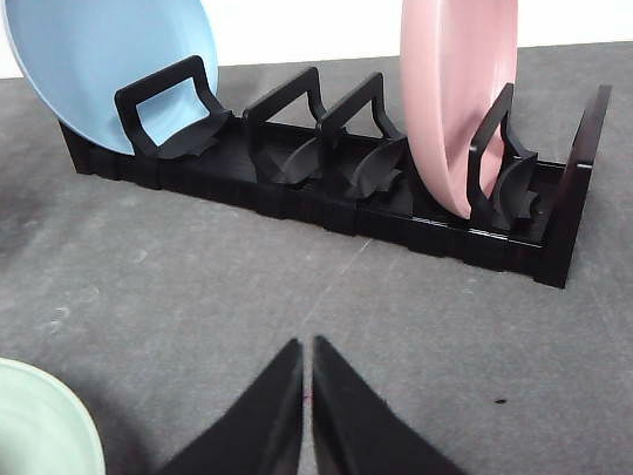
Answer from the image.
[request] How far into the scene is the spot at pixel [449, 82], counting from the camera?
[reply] 351 mm.
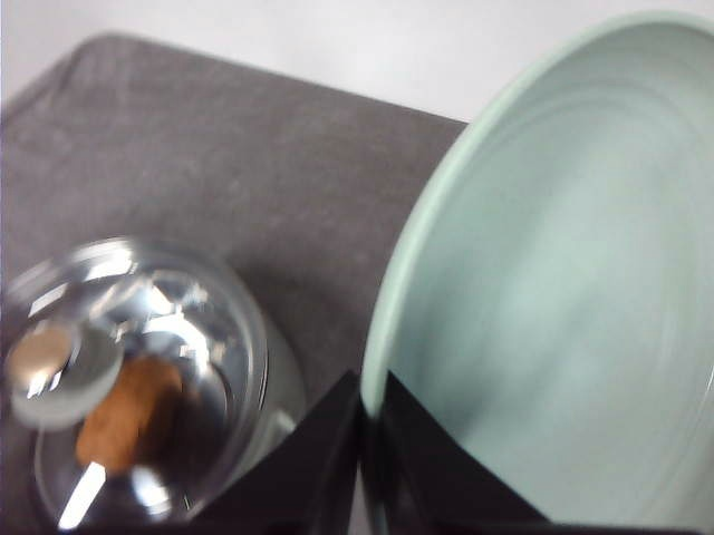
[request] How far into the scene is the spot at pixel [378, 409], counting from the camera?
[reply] 105 mm.
